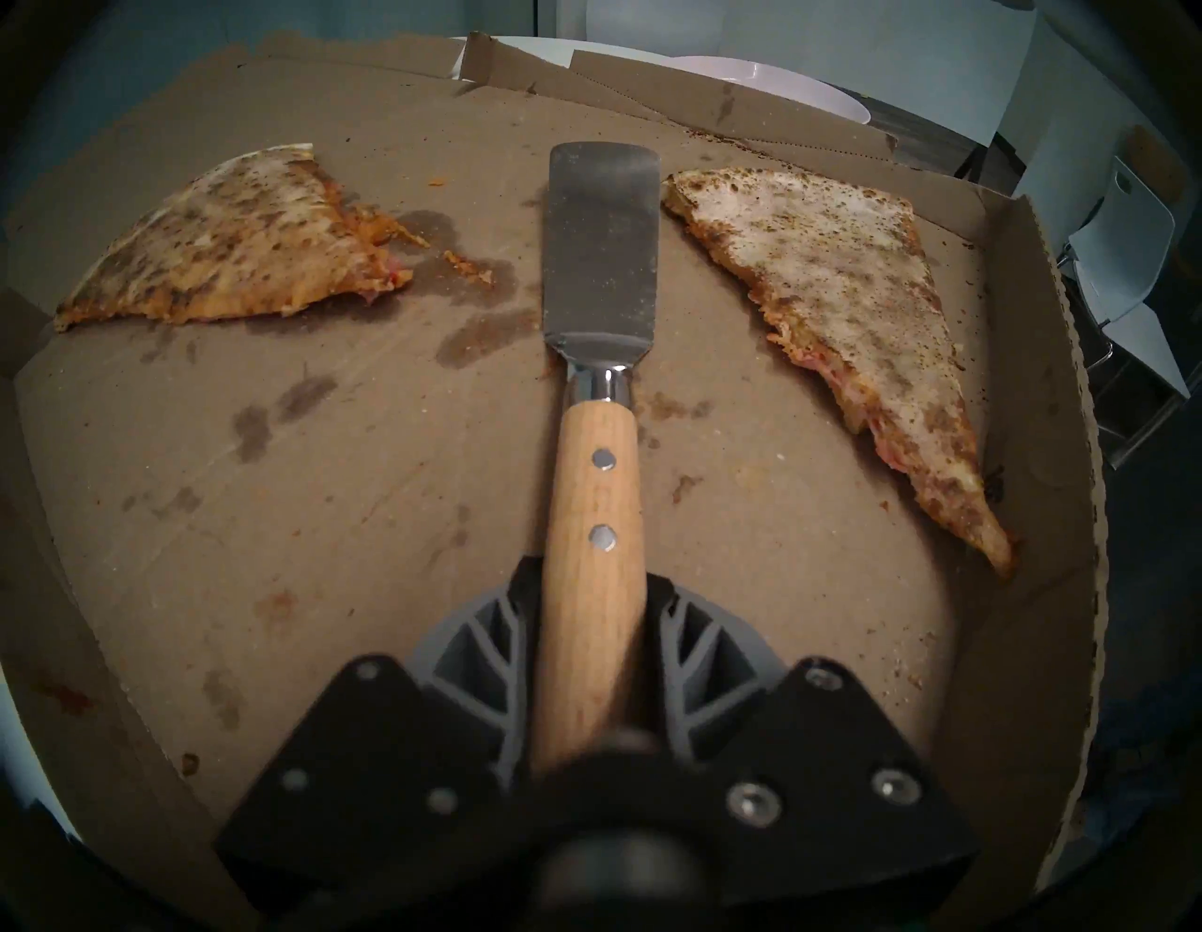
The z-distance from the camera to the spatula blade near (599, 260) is 16.3 cm.
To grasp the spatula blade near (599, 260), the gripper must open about 4.2 cm.
